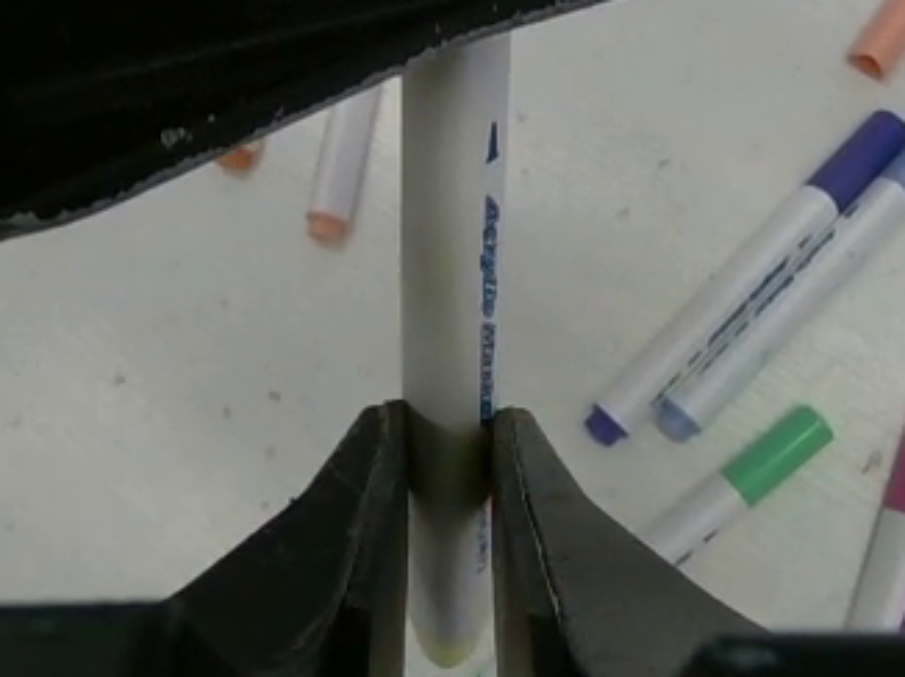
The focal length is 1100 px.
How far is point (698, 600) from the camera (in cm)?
8.4
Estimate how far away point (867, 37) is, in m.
0.311
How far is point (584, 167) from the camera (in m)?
0.324
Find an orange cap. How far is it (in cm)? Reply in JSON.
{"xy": [884, 43], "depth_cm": 30.8}
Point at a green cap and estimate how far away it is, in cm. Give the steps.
Position in the image: (798, 436)
Edges: (734, 489), (821, 417)
Apparent span = √((821 - 734)² + (489 - 417)²) = 113 px
Actual span ≈ 3.1 cm
Depth = focal length · actual span / apparent span = 1100 · 3.1 / 113 = 30.2 cm
